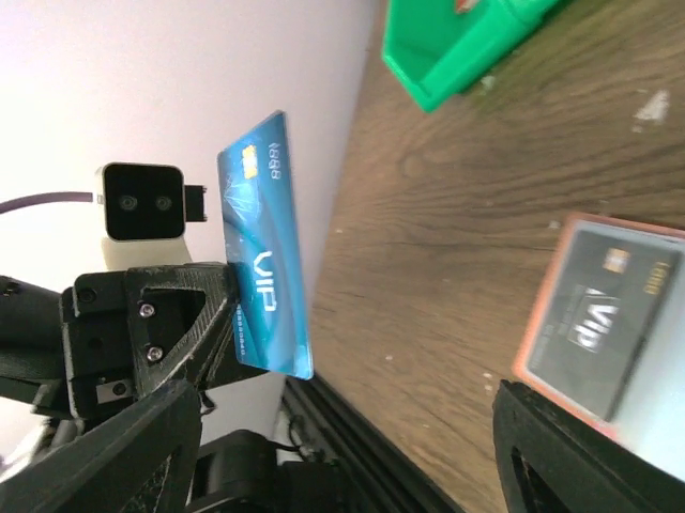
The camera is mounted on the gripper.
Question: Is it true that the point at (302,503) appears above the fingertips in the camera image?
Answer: No.

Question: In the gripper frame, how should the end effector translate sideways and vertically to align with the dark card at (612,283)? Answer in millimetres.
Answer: Right by 133 mm, down by 28 mm.

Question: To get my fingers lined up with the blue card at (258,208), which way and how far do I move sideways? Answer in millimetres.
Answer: Left by 31 mm.

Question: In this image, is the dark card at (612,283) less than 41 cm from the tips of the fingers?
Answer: Yes.

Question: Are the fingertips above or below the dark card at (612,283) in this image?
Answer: Below.

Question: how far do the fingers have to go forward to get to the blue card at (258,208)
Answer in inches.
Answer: ~2.6 in.

